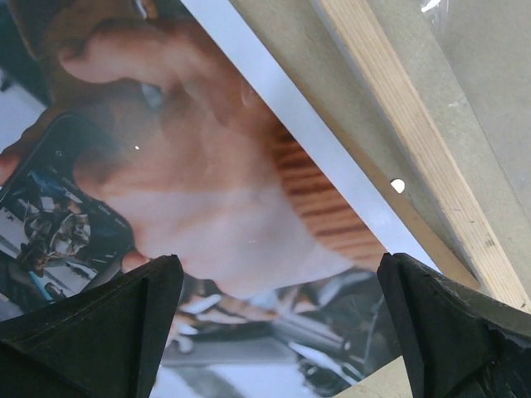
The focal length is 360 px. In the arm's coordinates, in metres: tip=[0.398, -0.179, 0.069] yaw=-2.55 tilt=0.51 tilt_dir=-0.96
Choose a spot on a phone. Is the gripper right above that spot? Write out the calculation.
Phone: at (46, 244)
Going straight down, the gripper lands at: (288, 221)
Error right in the image ≈ -0.132 m
Error up in the image ≈ -0.014 m
Image right, in the arm's axes = (cos(yaw), sin(yaw)) = (cos(-2.55), sin(-2.55)) = (-0.830, -0.558)
Image up, in the arm's axes = (-sin(yaw), cos(yaw)) = (0.558, -0.830)
Move = error right × image right + error up × image up = -0.132 × (-0.830, -0.558) + (-0.014) × (0.558, -0.830) = (0.102, 0.085) m
Target = tip + move = (0.398, -0.179) + (0.102, 0.085) = (0.500, -0.094) m
Length of the move = √(0.102² + 0.085²) = 0.133 m
Lined up (within 0.02 m)? 0.133 ≥ 0.02, so no
